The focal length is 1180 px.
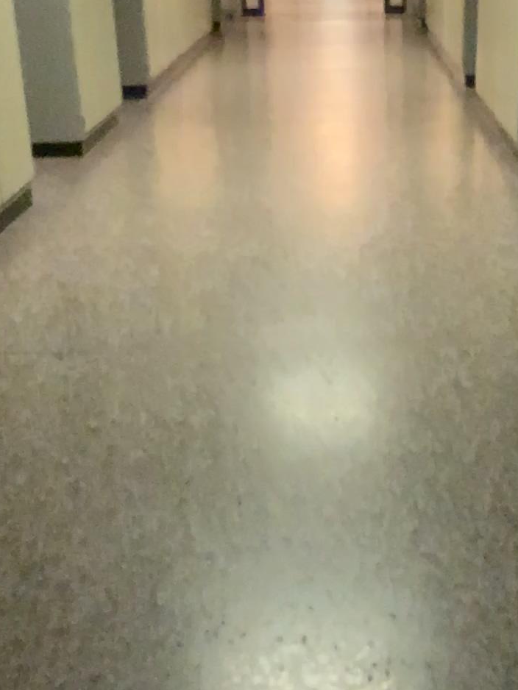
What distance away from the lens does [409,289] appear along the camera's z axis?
460 cm

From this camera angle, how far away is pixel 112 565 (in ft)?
8.90

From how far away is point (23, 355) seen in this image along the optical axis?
13.3ft

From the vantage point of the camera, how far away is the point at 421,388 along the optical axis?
3630 mm

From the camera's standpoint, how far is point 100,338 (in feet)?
13.7

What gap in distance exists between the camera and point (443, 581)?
8.45 feet

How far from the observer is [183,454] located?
10.6 ft

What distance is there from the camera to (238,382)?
3.74 meters

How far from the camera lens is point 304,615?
2483 millimetres
